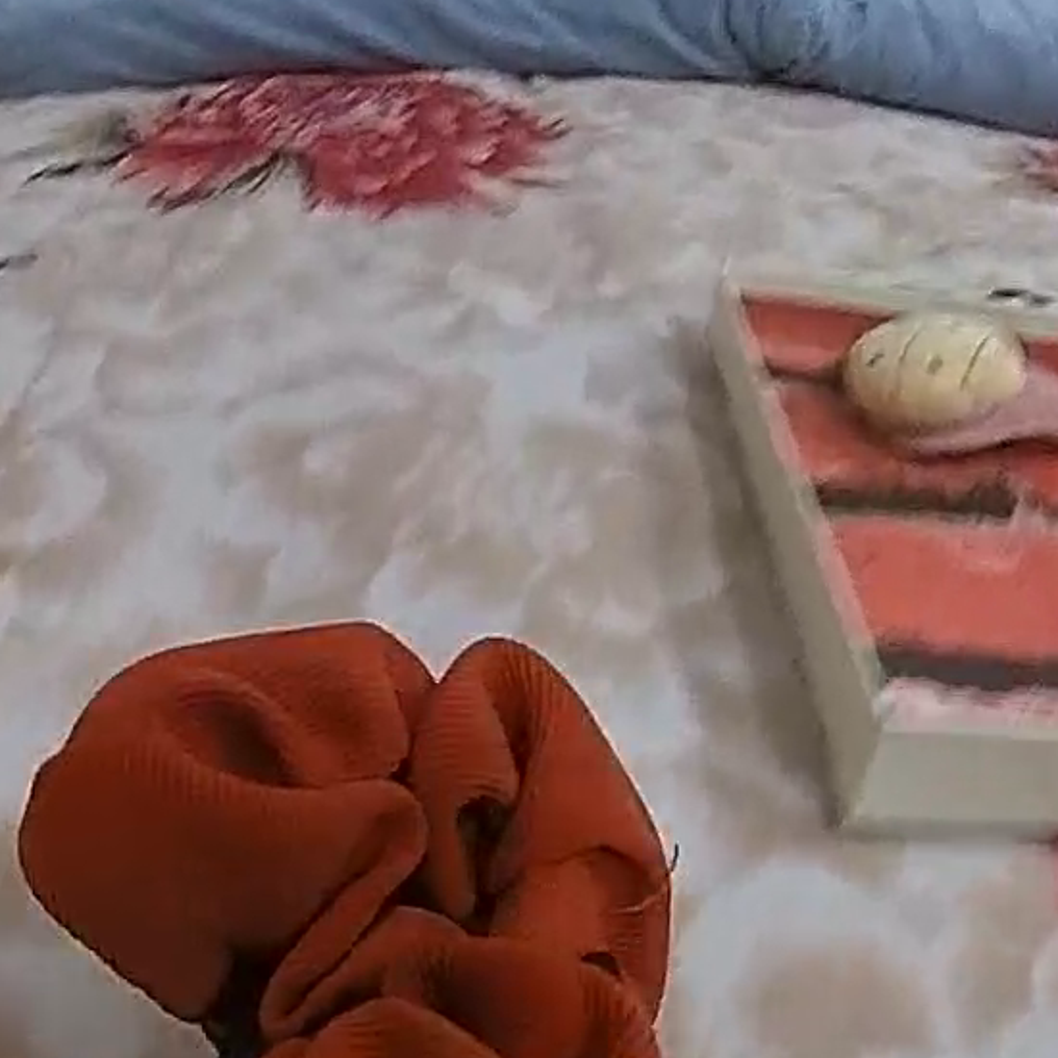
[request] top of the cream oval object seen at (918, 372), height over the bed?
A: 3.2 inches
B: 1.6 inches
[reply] B
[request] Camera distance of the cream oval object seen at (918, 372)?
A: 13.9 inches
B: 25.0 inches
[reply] A
